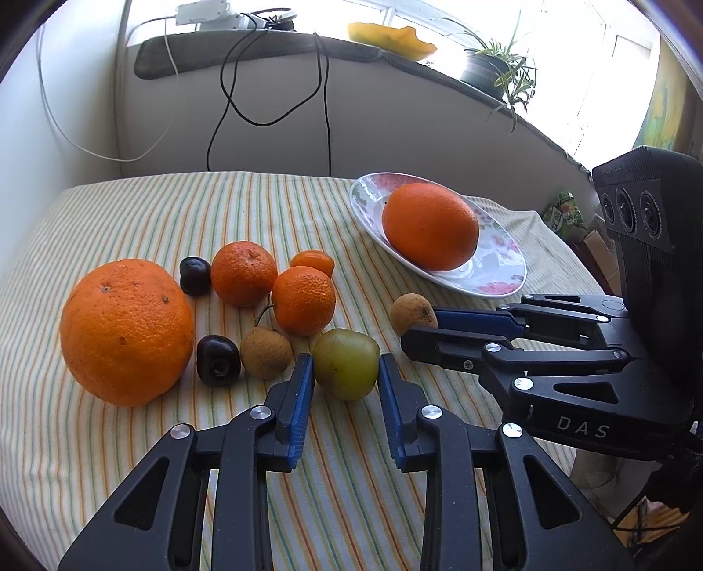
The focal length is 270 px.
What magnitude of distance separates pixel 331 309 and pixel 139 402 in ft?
0.357

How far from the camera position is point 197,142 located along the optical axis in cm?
36.9

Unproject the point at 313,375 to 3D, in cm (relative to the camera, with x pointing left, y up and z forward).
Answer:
(1.5, -3.7, 11.6)

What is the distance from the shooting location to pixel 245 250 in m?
0.143

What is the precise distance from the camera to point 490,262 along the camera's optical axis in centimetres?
23.3

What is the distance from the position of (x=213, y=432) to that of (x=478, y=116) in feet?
2.169

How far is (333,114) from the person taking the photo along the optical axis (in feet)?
1.335

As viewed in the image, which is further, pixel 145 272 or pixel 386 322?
pixel 386 322

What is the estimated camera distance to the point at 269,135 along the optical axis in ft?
1.335

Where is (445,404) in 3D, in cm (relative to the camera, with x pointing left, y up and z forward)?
(-5.7, -6.5, 13.8)

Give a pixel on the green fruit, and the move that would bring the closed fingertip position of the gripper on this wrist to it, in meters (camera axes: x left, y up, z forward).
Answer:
[346, 363], offset (-0.001, 0.005, -0.019)

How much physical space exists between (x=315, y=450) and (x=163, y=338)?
0.083 metres

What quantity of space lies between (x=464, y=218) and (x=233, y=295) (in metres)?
0.157

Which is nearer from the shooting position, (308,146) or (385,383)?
(385,383)

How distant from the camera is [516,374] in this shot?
8.5 cm

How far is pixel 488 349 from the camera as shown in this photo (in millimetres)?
99

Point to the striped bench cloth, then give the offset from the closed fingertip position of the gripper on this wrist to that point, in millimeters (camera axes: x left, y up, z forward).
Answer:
[131, 211], offset (201, 111, 55)

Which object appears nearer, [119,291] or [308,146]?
[119,291]

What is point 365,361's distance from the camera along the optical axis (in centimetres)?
11.3
